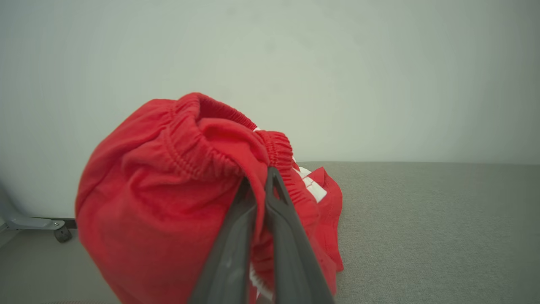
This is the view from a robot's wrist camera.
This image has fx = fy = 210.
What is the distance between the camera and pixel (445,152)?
626 mm.

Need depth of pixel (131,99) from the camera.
549 mm.

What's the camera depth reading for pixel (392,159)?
634 mm.

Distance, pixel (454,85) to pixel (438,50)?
110 mm.

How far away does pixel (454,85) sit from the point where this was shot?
531 mm.

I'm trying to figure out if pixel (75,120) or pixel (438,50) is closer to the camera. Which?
Pixel (438,50).

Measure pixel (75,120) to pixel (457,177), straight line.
1040 mm.

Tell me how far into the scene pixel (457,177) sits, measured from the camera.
514 mm.

